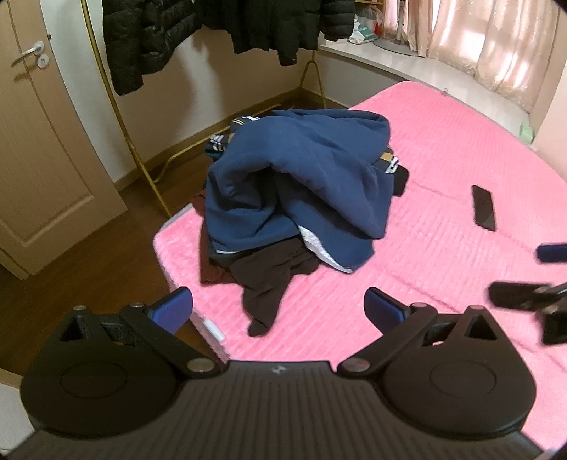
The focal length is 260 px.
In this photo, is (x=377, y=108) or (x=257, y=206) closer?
(x=257, y=206)

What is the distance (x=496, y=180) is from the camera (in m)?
0.690

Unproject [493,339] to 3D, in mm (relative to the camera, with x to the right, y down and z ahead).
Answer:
(73, 38, 62)

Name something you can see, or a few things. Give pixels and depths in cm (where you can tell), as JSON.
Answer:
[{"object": "navy blue sweatshirt", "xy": [312, 170], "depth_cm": 42.2}, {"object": "wooden door", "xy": [39, 142]}, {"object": "black phone", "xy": [484, 208], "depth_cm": 61.5}, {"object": "pink bed", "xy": [443, 142], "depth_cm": 80.3}, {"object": "dark brown garment", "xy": [269, 280], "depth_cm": 47.7}]

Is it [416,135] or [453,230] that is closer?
[453,230]

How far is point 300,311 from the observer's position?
0.477 metres

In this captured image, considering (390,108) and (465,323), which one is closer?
(465,323)

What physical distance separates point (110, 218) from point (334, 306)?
143.1cm

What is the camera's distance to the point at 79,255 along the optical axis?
1.242m

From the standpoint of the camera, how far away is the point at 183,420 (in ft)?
0.132

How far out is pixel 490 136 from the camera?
858 mm

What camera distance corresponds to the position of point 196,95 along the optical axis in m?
1.413

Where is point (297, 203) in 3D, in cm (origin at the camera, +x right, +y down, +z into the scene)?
(2.9, -4.3, 46.6)

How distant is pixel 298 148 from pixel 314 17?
793 mm

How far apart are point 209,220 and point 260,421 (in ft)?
1.571

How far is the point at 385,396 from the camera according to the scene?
48 millimetres

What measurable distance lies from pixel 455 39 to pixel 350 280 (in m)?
2.079

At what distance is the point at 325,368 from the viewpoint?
6.0 cm
